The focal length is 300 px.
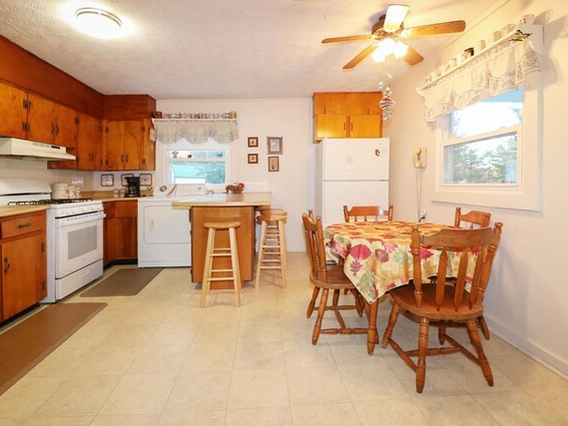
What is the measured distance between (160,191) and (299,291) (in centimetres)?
260

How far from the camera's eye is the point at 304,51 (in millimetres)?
2873

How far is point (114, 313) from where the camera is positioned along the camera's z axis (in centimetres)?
248

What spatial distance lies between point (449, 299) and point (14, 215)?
121 inches

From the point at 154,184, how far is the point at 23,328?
259cm

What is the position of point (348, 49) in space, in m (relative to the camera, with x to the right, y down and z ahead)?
(0.62, -1.57, 2.84)

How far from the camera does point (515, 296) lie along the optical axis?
77.4 inches

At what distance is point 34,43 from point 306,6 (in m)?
2.48

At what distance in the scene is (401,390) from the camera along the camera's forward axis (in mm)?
1527

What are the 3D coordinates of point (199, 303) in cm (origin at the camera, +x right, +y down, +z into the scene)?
(-76, 82, 267)

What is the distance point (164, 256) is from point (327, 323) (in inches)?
96.3

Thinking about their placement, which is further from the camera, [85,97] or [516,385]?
[85,97]

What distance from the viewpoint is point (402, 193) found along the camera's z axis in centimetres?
352

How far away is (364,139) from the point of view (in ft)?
11.8

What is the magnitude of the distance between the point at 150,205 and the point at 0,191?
1.38m

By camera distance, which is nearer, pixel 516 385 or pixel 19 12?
pixel 516 385

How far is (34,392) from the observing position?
5.02 ft

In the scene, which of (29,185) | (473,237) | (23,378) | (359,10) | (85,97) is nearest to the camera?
(473,237)

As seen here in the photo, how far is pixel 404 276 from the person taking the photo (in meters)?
1.64

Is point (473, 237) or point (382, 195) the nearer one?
point (473, 237)

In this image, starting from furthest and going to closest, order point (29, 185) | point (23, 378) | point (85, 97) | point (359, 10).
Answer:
point (85, 97), point (29, 185), point (359, 10), point (23, 378)

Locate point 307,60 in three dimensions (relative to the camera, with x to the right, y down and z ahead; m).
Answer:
(0.25, -1.58, 3.07)

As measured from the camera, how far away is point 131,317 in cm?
240
